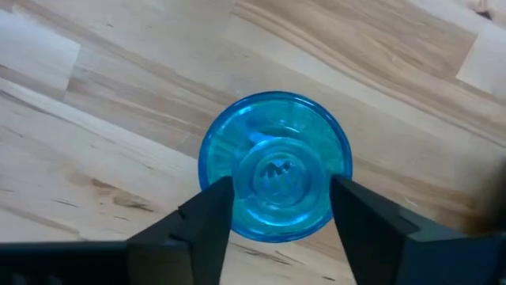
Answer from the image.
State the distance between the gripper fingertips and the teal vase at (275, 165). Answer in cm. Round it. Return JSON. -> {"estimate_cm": 1}
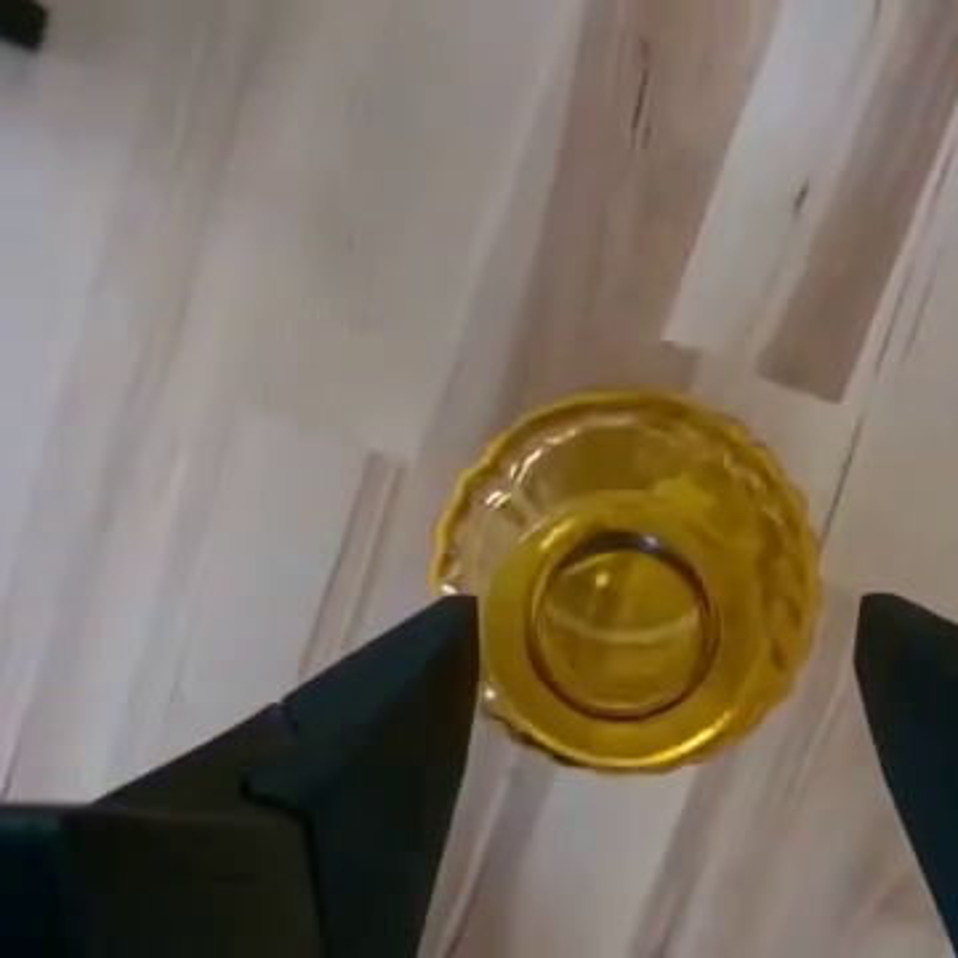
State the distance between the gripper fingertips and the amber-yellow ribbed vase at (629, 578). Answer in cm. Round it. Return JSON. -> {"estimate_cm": 1}
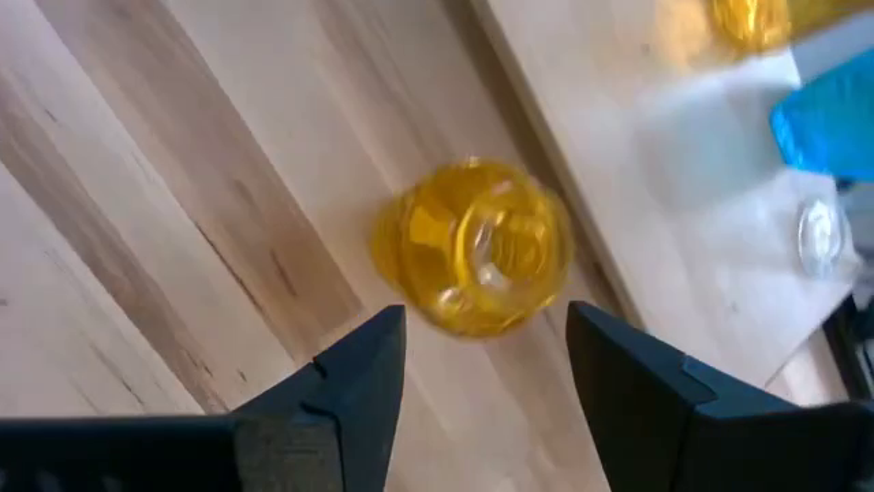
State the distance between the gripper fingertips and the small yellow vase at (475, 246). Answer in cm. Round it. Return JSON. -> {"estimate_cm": 5}
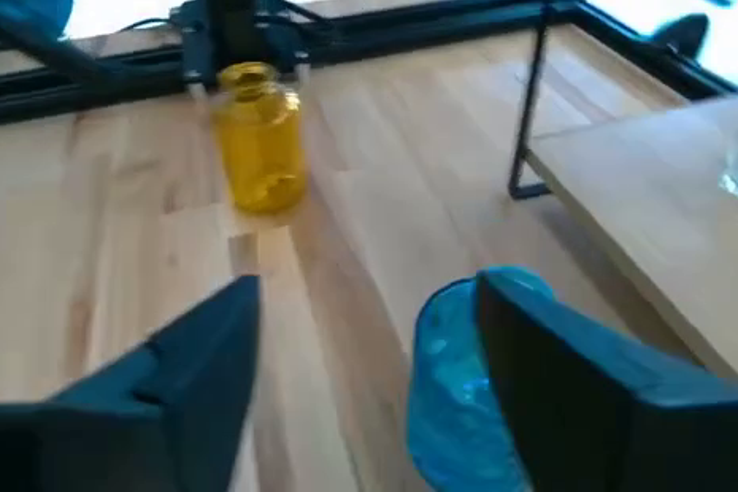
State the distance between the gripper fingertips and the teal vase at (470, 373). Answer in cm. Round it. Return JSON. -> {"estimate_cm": 9}
